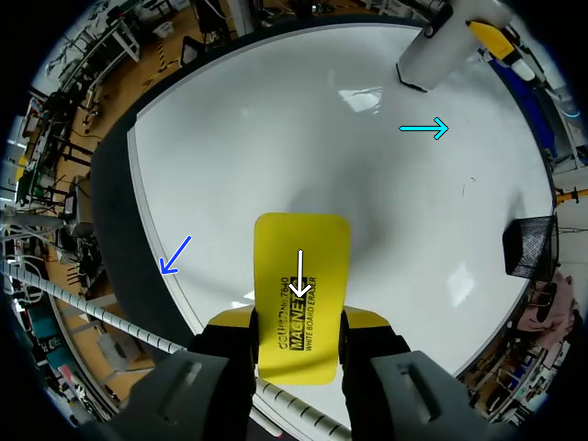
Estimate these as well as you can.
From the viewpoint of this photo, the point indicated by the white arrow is 9 centimeters away.
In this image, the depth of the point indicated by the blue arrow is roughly 17 centimeters.
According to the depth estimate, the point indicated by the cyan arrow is 17 centimeters from the camera.
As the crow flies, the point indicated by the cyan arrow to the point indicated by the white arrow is 26 centimeters.
